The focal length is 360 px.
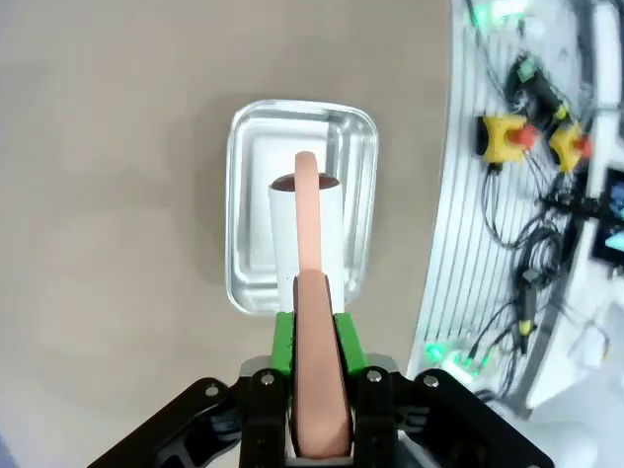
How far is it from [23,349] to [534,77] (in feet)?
2.841

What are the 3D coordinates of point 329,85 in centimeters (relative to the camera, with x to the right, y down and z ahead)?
(1.7, -14.5, 33.1)

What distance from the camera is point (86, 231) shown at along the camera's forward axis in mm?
295

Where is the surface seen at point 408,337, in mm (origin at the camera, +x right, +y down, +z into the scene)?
(127, 136, 450)

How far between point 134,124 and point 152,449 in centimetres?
28.4

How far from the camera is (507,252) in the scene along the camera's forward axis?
679 mm

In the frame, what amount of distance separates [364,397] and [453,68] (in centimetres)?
58.9

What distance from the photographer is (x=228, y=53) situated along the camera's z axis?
0.294 m

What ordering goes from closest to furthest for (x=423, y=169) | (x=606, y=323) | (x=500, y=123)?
1. (x=423, y=169)
2. (x=500, y=123)
3. (x=606, y=323)

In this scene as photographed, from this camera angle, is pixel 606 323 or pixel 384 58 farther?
pixel 606 323

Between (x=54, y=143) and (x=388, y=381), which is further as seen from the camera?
(x=54, y=143)

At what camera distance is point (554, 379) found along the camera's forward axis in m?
0.855

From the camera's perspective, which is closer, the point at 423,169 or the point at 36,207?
the point at 36,207

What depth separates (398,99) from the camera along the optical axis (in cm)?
35.7

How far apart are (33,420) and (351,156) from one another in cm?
50.7

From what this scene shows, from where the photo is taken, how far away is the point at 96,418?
0.343m

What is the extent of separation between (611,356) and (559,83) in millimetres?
960

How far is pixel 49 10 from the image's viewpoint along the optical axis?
0.728 feet

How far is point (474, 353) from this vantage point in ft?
2.150

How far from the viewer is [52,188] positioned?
27.3cm

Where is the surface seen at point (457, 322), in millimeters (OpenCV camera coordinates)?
(299, 181, 681)

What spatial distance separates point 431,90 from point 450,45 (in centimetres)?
6.5

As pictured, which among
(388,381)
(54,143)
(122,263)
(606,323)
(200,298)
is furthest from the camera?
(606,323)
